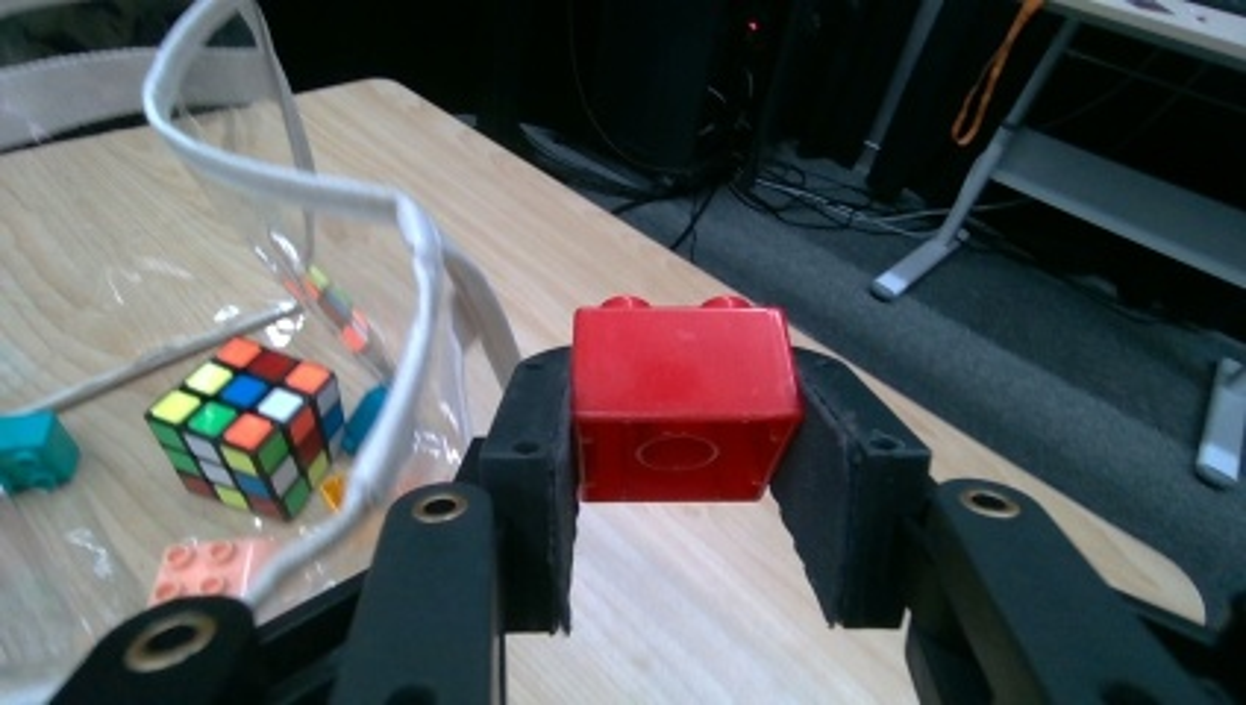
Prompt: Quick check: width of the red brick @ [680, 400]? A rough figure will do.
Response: I'd say 3cm.

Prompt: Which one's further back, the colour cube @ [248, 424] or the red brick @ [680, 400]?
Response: The colour cube sits farther back.

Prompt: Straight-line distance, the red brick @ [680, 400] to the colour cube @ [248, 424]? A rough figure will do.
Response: About 26cm apart.

